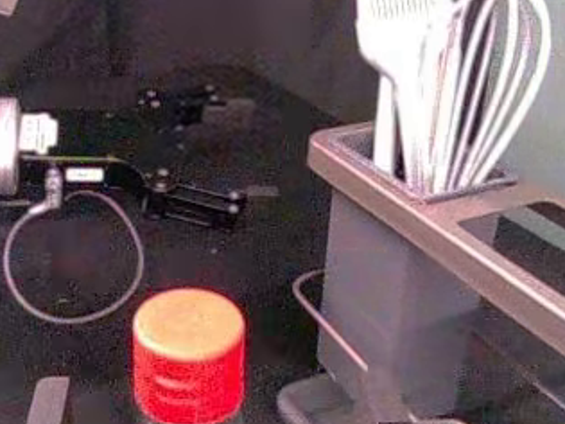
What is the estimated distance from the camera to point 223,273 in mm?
501

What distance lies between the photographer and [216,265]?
0.51 m

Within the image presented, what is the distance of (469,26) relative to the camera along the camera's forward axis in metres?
0.92

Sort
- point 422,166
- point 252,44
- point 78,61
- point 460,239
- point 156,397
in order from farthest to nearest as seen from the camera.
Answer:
point 252,44 > point 78,61 > point 422,166 > point 460,239 > point 156,397

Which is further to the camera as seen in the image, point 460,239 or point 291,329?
point 291,329

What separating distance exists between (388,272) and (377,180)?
41 millimetres

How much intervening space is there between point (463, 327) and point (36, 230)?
0.33 metres

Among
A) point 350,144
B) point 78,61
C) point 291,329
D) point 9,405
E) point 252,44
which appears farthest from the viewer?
point 252,44

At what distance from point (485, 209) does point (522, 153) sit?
29.07 inches

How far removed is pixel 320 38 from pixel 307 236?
0.45 metres

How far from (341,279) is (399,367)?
0.146 ft

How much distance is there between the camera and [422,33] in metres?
0.28

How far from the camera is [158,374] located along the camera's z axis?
17.5 centimetres

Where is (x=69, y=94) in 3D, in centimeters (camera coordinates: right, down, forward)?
(-24.9, -13.7, 79.6)

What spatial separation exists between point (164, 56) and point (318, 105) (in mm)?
232

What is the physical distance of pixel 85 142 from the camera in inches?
15.67

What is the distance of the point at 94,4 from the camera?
77.8 cm

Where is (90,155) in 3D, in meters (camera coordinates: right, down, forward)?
(-0.109, -0.032, 0.393)

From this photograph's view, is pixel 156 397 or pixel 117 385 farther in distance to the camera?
pixel 117 385

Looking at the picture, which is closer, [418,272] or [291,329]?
[418,272]

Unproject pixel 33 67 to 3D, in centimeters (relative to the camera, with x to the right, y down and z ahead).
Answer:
(-28.8, -16.7, 77.9)

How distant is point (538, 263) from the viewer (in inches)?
22.60

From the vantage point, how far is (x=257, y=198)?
407mm
